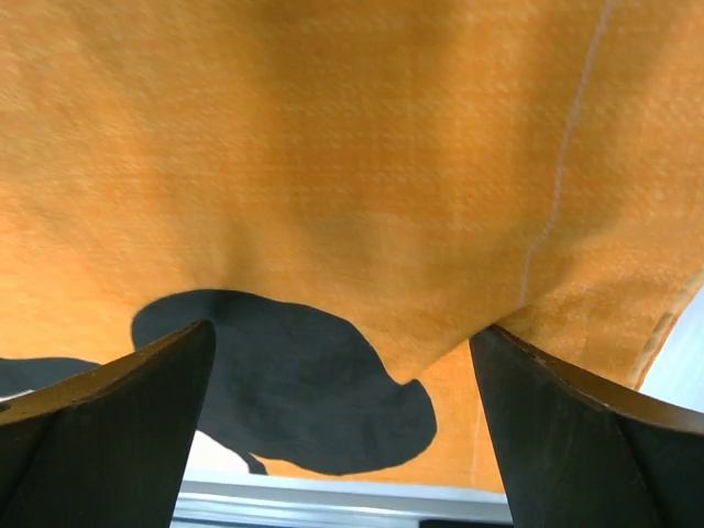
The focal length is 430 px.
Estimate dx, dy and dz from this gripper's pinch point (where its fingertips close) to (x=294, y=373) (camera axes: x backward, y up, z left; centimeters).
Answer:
(-2.9, -2.4, 2.0)

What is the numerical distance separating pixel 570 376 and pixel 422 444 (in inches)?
5.42

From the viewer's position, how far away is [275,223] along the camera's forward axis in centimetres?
12.1

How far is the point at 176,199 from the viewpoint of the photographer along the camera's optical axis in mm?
119

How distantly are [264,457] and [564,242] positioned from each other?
0.693ft

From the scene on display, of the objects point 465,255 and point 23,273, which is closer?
point 465,255

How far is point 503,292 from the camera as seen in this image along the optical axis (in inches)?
4.97

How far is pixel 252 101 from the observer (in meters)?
0.096

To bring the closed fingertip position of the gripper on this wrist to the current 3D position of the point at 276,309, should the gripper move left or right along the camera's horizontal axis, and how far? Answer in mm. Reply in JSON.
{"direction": "left", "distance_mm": 22}

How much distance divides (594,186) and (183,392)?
0.391ft

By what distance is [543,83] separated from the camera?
0.086 meters

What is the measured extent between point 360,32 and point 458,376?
0.127 m

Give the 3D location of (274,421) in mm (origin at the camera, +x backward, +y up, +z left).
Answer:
(-213, -76, 38)

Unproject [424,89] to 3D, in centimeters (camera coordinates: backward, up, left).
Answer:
(-9.0, 3.7, -1.5)

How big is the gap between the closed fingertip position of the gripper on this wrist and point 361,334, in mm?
9

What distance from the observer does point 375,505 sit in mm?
310

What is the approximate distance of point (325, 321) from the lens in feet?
0.493

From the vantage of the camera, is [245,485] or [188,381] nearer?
[188,381]

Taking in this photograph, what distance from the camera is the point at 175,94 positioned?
0.097 metres

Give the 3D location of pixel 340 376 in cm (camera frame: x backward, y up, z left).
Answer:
(-17.5, -4.4, 0.5)

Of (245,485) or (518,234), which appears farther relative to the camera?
(245,485)

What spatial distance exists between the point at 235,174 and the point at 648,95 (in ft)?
0.306

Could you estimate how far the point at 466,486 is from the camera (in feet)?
0.822

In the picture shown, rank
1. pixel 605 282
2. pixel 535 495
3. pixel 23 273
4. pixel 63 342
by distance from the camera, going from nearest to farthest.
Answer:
pixel 535 495
pixel 605 282
pixel 23 273
pixel 63 342

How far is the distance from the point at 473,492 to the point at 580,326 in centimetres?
18.0

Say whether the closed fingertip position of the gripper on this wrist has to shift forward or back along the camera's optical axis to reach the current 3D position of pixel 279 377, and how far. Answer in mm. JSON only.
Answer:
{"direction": "forward", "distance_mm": 33}

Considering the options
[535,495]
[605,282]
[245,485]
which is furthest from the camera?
[245,485]
